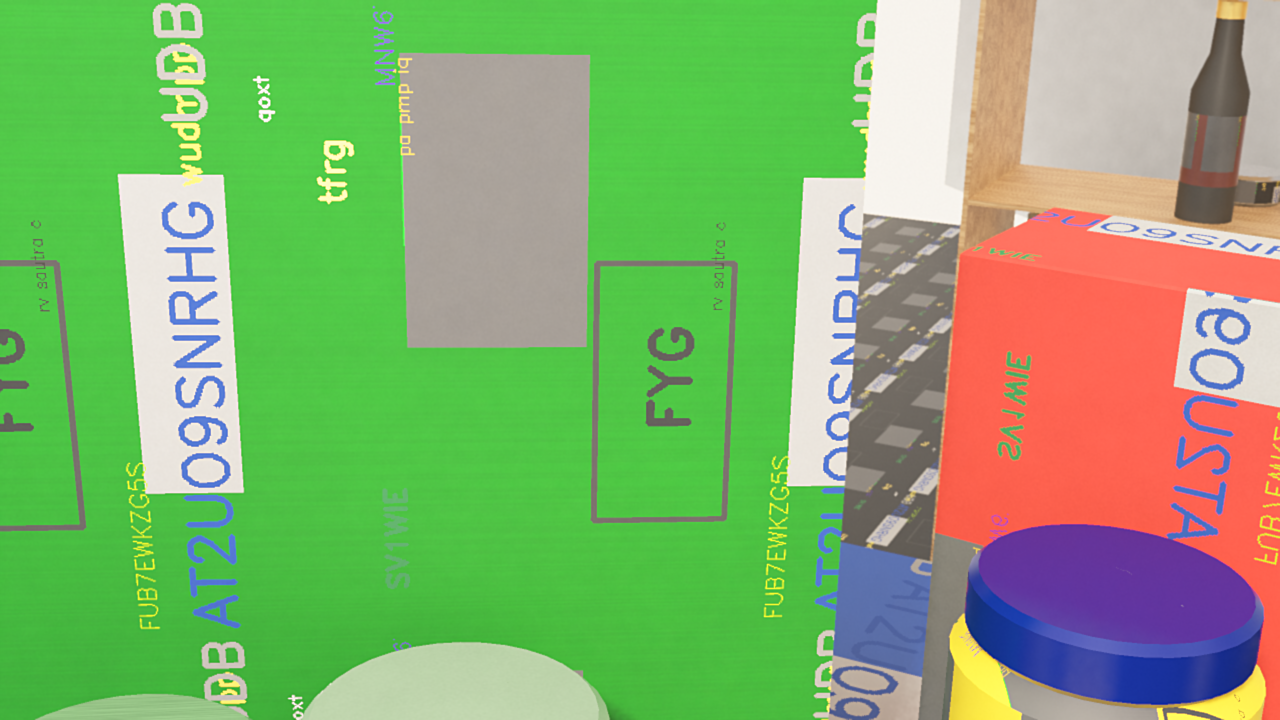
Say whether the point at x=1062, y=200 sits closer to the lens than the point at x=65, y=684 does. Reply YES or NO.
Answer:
NO
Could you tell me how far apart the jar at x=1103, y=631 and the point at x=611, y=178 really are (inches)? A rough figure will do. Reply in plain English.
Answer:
My estimate is 5 in.
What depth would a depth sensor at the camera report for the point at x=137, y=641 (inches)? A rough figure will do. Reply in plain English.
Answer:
The depth is 13 in.
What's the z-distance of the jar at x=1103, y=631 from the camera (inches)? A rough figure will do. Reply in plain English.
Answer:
13 in, roughly.
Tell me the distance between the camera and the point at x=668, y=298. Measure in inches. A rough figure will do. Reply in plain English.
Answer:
The camera is 12 in from the point at x=668, y=298.
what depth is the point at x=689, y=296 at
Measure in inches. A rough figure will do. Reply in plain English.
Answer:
Looks like 12 in.
